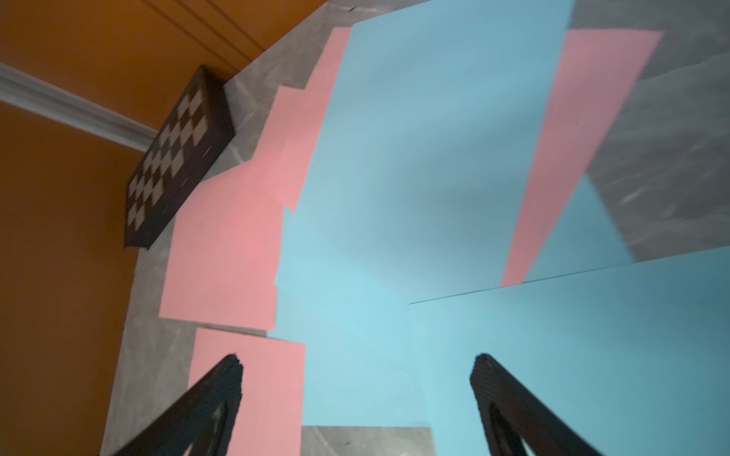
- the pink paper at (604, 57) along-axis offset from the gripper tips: 12.7 cm
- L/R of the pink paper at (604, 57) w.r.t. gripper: Right
